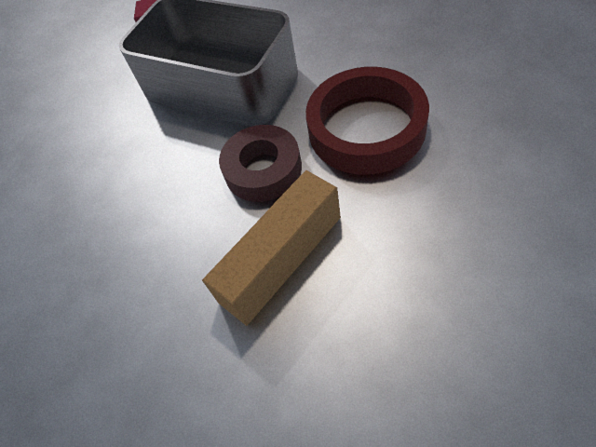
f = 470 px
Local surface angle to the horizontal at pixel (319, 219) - 90 deg
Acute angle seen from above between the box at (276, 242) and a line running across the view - 50 deg
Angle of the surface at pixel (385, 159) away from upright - 0 deg
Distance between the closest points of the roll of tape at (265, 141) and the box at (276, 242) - 22mm
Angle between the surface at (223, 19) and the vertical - 0 deg
